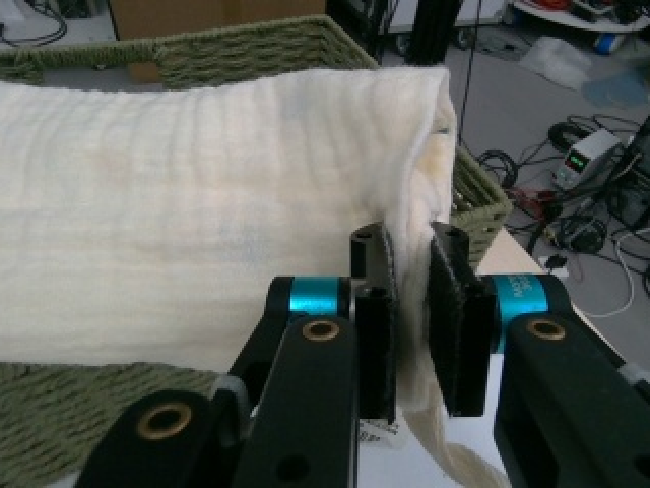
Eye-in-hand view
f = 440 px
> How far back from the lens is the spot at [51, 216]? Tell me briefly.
Looks like 14.7 cm.
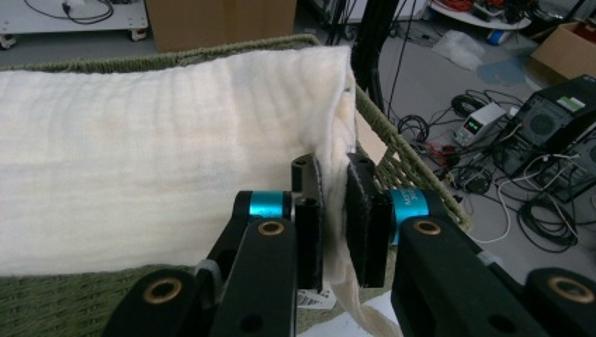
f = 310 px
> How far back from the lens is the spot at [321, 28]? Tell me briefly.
Looks like 200.7 cm.
